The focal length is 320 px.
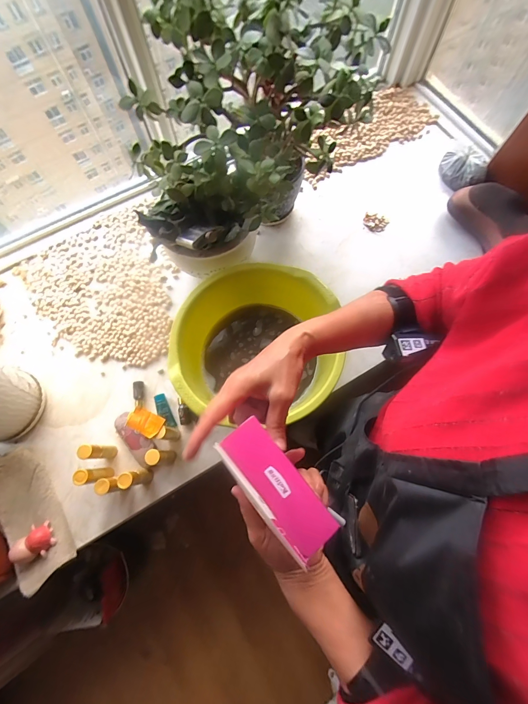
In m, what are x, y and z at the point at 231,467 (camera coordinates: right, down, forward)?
(-0.028, 0.100, 0.275)

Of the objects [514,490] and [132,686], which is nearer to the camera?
[514,490]

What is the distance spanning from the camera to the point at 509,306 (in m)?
0.282

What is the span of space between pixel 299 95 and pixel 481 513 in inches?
31.00

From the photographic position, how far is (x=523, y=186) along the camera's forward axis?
3.003 feet

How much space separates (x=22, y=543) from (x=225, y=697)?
3.872 feet

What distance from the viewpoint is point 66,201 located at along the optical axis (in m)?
1.097

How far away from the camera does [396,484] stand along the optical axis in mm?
285

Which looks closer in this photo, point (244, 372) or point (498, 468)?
point (498, 468)

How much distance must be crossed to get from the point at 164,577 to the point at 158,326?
3.363ft

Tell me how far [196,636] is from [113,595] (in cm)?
53.7

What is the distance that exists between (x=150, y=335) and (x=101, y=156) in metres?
0.604

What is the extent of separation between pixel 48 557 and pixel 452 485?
2.785 feet

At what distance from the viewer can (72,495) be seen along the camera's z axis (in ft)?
2.578

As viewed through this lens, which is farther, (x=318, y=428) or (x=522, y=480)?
(x=318, y=428)

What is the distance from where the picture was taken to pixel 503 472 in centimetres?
20.6

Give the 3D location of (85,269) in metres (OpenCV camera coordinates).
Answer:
(-0.542, -0.252, 0.963)

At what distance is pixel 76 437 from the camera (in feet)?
2.752

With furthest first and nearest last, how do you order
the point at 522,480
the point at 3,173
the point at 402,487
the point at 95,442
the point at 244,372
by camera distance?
the point at 3,173
the point at 95,442
the point at 244,372
the point at 402,487
the point at 522,480

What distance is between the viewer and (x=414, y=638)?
9.96 inches

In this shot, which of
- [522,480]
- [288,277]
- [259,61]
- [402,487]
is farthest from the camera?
[288,277]

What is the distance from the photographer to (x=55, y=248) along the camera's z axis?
3.248 ft

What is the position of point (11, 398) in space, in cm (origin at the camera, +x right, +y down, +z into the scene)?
(-59.2, 11.0, 74.5)
